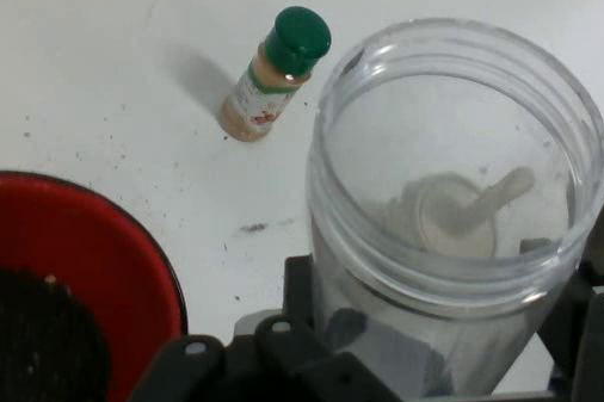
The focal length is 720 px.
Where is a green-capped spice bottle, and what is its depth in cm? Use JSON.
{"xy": [297, 41], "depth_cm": 41.6}
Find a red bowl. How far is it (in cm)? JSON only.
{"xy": [13, 220], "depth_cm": 35.6}
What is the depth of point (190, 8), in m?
0.53
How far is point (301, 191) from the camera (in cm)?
49.6
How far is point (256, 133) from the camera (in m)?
0.49
